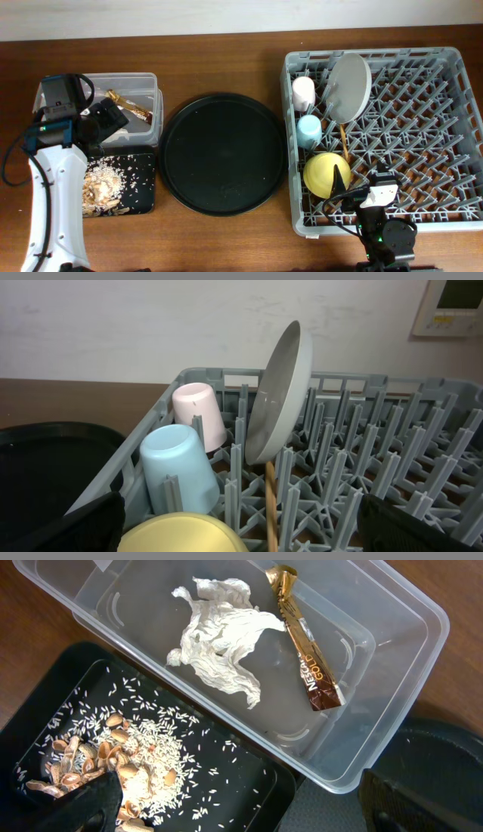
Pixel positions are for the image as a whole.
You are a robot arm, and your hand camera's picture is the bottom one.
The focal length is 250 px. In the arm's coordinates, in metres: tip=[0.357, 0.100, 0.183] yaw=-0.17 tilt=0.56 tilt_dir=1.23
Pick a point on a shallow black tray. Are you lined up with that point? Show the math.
Shallow black tray: pixel (249, 779)
Spot straight below the gripper: (223, 741)
Error right in the picture ≈ 0.031 m
Error up in the picture ≈ -0.044 m
Picture right, in the arm's axes = (cos(yaw), sin(yaw)) = (cos(-0.17), sin(-0.17)) = (0.986, -0.169)
Picture up, in the arm's axes = (-sin(yaw), cos(yaw)) = (0.169, 0.986)
Move = error right * picture right + error up * picture up = 0.031 * (0.986, -0.169) + (-0.044) * (0.169, 0.986) = (0.023, -0.049) m
New position = tip + move = (0.357, 0.100) + (0.023, -0.049) = (0.380, 0.051) m
Length of the move = sqrt(0.023^2 + (-0.049)^2) = 0.054 m
Lined up (within 0.02 m)? 0.054 >= 0.02, so no
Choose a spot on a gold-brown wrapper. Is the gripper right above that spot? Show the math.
Gold-brown wrapper: pixel (306, 646)
Spot straight below the gripper: (223, 741)
Error right in the picture ≈ 0.088 m
Error up in the picture ≈ 0.106 m
Picture right, in the arm's axes = (cos(yaw), sin(yaw)) = (cos(-0.17), sin(-0.17)) = (0.986, -0.169)
Picture up, in the arm's axes = (-sin(yaw), cos(yaw)) = (0.169, 0.986)
Move = error right * picture right + error up * picture up = 0.088 * (0.986, -0.169) + 0.106 * (0.169, 0.986) = (0.105, 0.090) m
New position = tip + move = (0.357, 0.100) + (0.105, 0.090) = (0.462, 0.190) m
Length of the move = sqrt(0.105^2 + 0.090^2) = 0.138 m
Lined up (within 0.02 m)? 0.138 >= 0.02, so no
